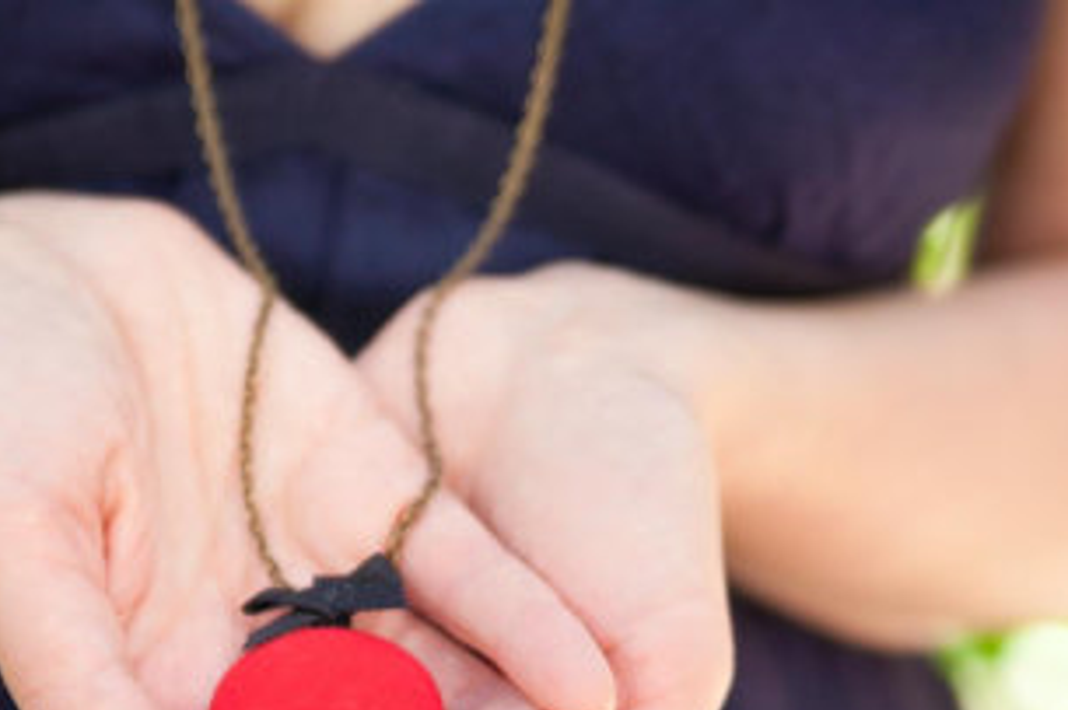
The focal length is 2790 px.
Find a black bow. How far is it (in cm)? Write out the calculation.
Pixel: (327, 599)
Edge pixels: (250, 634), (400, 578)
Apparent size = √((400 − 250)² + (634 − 578)²) = 160 px
Actual size ≈ 2.7 cm
Distance from the camera = focal length × actual size ÷ apparent size = 2790 × 2.7 ÷ 160 = 47.1 cm
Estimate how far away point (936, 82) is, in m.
0.51
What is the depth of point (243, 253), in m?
0.50
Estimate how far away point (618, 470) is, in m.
0.47
